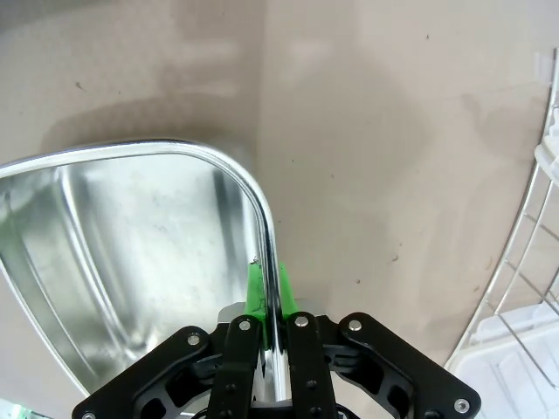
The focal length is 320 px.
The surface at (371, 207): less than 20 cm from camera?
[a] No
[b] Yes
b
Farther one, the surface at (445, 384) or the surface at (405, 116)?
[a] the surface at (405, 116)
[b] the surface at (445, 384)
a
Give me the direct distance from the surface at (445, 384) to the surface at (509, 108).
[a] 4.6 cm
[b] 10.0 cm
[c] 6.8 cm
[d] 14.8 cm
d
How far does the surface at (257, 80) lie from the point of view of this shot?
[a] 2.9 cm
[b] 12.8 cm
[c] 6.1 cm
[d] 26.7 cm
b
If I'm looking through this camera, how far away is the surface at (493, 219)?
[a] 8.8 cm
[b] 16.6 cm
b
